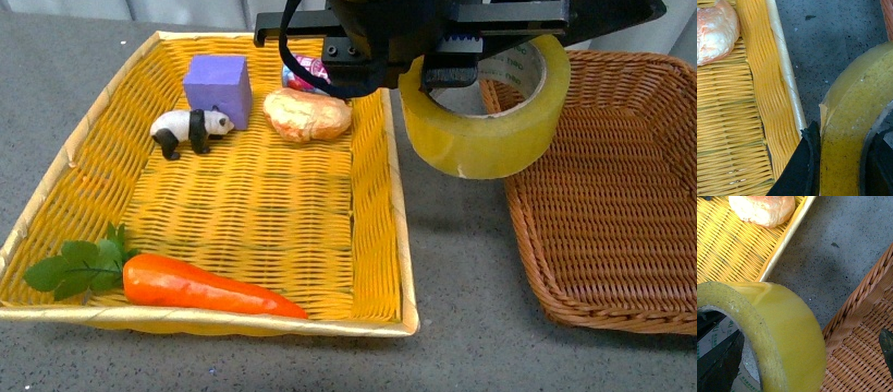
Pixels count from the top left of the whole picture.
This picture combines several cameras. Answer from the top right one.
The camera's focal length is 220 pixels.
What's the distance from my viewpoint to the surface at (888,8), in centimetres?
19.8 centimetres.

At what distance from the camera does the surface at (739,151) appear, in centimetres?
23.6 centimetres.

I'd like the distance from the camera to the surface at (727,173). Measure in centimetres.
23.2 centimetres.

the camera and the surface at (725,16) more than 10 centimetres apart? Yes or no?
Yes.

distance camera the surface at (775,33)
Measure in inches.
7.3 inches.

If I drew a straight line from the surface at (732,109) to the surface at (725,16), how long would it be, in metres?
0.092 metres.

